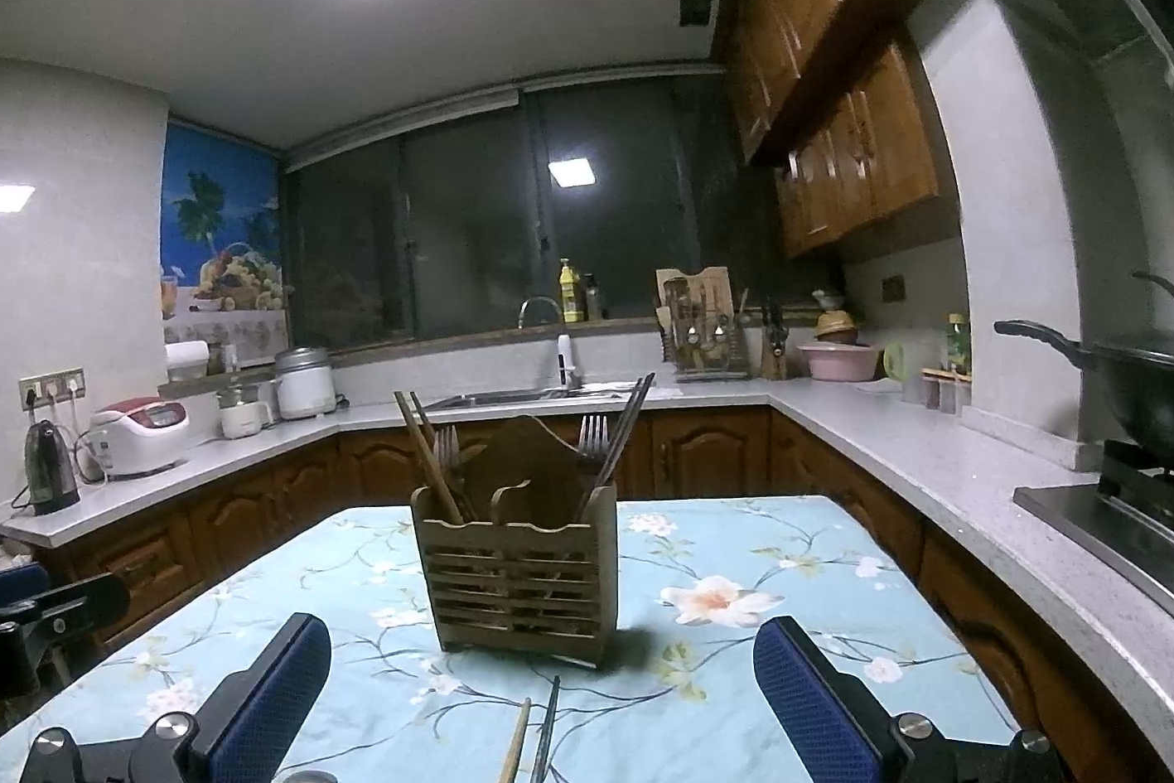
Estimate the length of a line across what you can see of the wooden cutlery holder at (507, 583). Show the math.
Actual size: about 13.1 cm
Edges: (514, 486), (515, 650)
Size in the image = sqrt((515 - 514)^2 + (650 - 486)^2) = 164 px
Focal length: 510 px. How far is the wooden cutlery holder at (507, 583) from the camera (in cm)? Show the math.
Distance from the camera = focal length * actual size / size in the image = 510 * 13.1 / 164 = 40.7 cm
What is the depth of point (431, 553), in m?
0.396
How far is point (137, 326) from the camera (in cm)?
133.1
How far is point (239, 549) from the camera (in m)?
1.230
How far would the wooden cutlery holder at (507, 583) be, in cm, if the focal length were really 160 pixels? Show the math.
Distance from the camera = focal length * actual size / size in the image = 160 * 13.1 / 164 = 12.8 cm
